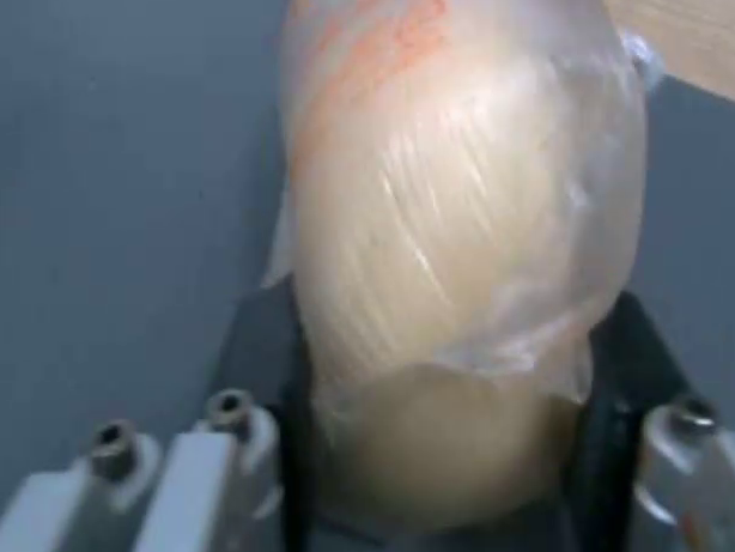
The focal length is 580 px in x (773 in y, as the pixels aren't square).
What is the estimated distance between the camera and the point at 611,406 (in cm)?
8.2

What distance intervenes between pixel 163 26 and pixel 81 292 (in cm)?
8.4

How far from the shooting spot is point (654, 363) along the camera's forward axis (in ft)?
0.287

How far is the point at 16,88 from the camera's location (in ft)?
0.526

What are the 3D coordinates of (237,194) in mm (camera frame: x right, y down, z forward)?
(-32, -15, 145)

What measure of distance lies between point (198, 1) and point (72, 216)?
0.080 m

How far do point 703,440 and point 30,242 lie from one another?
133 millimetres

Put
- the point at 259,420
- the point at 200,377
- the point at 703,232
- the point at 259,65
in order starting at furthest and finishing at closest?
the point at 259,65 → the point at 703,232 → the point at 200,377 → the point at 259,420

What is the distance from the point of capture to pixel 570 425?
0.294ft

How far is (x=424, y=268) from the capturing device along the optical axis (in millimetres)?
83

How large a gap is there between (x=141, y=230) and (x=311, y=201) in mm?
62

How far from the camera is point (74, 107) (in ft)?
0.516

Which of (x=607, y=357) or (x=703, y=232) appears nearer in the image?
(x=607, y=357)

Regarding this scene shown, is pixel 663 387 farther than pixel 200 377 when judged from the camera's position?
No

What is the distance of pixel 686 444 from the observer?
76mm

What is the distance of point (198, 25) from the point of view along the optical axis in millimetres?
184

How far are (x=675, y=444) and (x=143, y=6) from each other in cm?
17.8

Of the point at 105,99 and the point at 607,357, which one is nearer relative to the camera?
the point at 607,357

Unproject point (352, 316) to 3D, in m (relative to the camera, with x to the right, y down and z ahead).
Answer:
(-0.002, 0.005, 0.086)

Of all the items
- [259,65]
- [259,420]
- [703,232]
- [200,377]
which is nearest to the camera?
[259,420]

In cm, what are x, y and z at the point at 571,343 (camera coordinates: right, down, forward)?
(3.1, 0.8, 8.7)

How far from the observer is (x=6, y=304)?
0.121 metres
